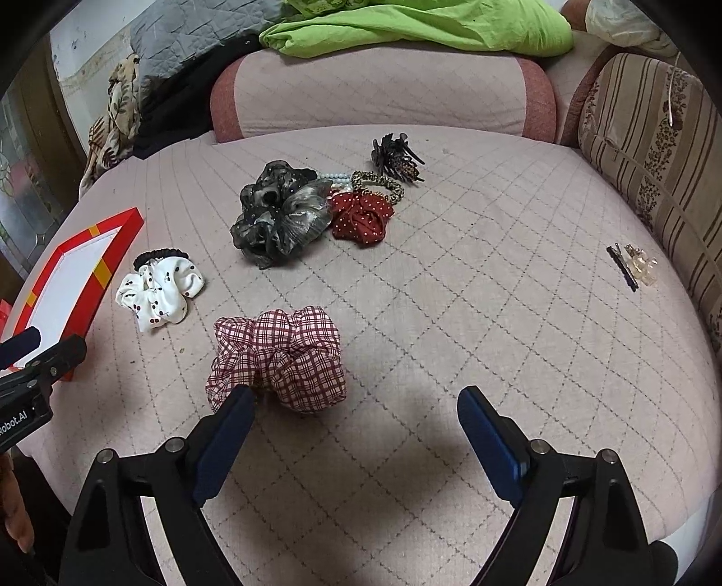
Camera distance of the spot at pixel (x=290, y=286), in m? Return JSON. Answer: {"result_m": 0.219}
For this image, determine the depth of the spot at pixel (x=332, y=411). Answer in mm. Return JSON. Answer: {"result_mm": 157}
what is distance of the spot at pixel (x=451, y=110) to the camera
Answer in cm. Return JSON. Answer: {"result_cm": 42.6}
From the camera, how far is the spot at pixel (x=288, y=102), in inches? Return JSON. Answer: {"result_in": 17.4}
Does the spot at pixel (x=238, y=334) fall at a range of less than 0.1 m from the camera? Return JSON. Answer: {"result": false}
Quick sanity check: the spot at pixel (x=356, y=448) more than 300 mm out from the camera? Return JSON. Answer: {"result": false}
